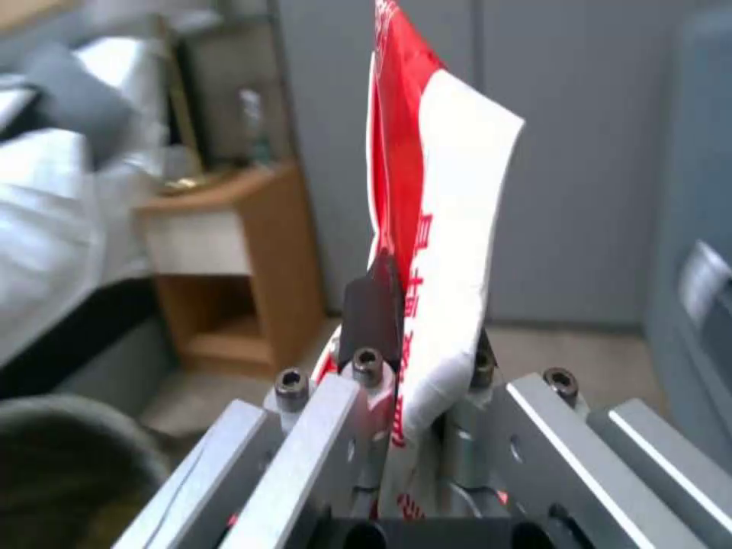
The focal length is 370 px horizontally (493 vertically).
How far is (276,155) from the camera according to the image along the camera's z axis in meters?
1.240

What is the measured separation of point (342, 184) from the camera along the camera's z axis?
1.211m

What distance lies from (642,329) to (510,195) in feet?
1.480

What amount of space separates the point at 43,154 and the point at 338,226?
76.1 cm

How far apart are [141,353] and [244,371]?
1.006ft

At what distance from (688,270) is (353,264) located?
2.886 ft

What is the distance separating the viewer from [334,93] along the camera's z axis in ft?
3.689

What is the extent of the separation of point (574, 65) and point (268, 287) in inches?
35.10

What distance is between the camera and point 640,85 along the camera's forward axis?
86.2 centimetres

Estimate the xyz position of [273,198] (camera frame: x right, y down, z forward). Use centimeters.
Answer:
(-27.3, -14.3, 109.1)

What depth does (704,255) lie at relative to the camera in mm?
641

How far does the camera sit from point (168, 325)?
121.5 centimetres

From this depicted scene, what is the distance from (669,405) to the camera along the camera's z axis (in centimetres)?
78.8

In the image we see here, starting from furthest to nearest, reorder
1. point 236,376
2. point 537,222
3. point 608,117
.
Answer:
point 236,376
point 537,222
point 608,117

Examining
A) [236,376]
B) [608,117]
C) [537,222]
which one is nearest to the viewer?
[608,117]

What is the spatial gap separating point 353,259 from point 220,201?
478 millimetres

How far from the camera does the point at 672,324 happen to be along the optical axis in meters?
0.769

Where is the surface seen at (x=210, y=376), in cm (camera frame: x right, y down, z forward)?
(-51.2, 27.5, 122.0)

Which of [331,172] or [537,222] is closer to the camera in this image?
[537,222]

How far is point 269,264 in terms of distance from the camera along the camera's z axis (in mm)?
1072

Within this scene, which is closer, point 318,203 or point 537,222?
point 537,222

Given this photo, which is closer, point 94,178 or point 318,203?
point 94,178

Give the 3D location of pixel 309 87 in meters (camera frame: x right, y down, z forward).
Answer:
(-0.178, -0.404, 1.147)
